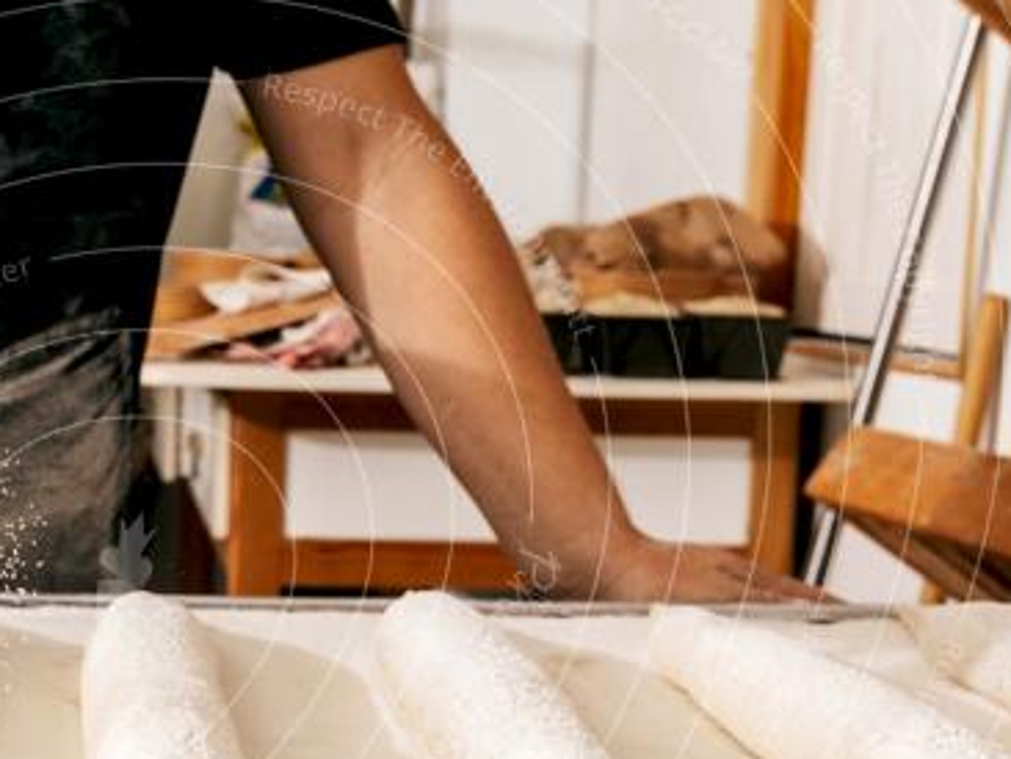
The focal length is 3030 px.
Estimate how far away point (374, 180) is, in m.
2.003
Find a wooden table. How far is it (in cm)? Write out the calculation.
Position in the image: (462, 561)
Opposite edges: (230, 478), (849, 396)
Apparent size = √((849 - 230)² + (478 - 396)²) = 624 px
Real size ≈ 60.0 cm
Depth = focal length × real size / apparent size = 3030 × 60.0 / 624 = 291.3 cm
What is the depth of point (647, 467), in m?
2.893
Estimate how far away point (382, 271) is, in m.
2.020
